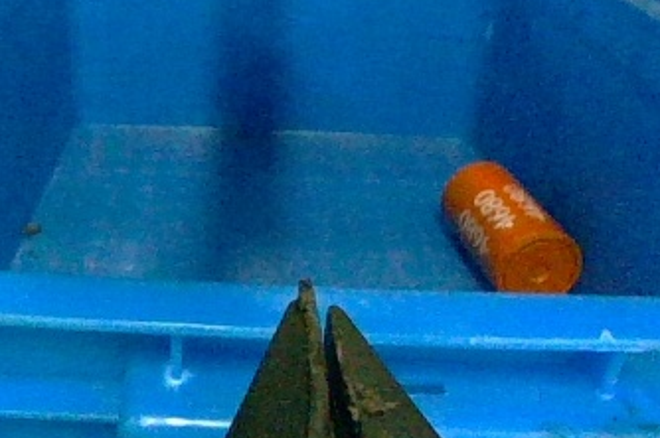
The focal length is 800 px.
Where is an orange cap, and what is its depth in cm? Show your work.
Position in the image: (514, 239)
Edges: (479, 262), (538, 207)
Apparent span = √((538 - 479)² + (262 - 207)²) = 81 px
True span ≈ 4.1 cm
Depth = focal length × true span / apparent span = 800 × 4.1 / 81 = 40.5 cm
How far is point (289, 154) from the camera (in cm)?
54.5
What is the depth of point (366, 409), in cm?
7.8
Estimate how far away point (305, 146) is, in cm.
55.6
